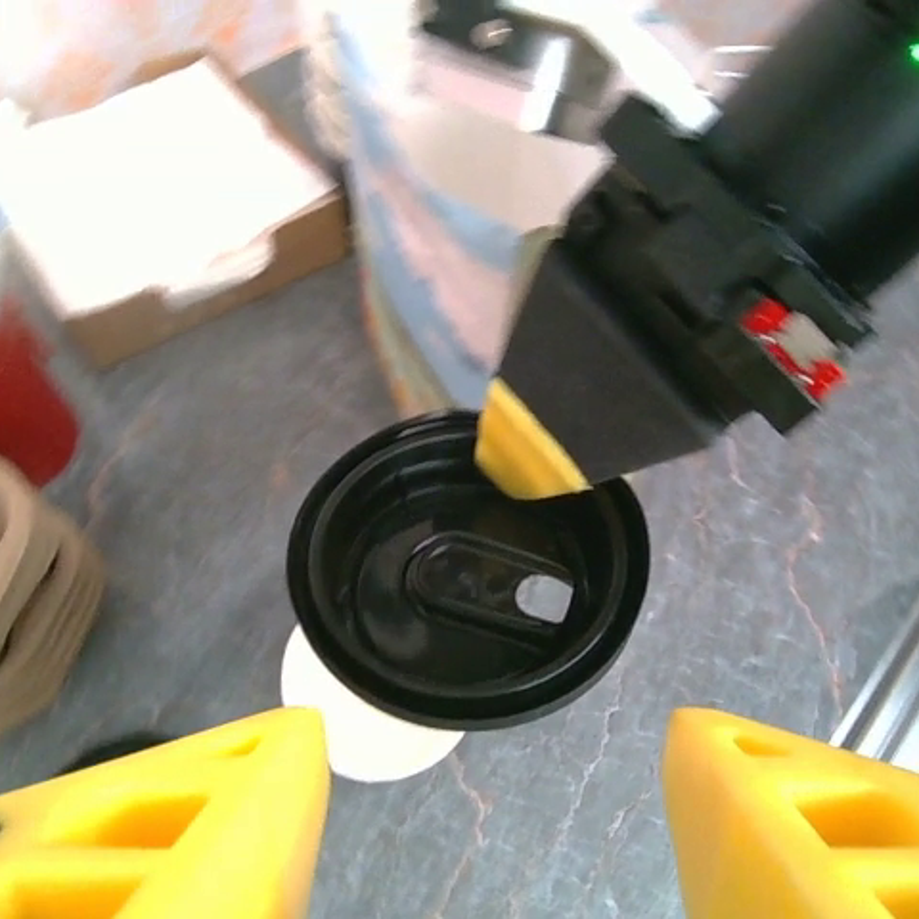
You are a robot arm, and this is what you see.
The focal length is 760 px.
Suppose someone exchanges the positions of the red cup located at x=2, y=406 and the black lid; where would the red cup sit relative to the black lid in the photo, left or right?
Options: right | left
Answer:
right
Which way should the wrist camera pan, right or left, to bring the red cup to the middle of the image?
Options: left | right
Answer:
left
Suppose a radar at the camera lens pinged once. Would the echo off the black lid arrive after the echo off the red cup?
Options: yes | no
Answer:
no
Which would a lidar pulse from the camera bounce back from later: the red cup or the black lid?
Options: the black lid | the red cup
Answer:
the red cup
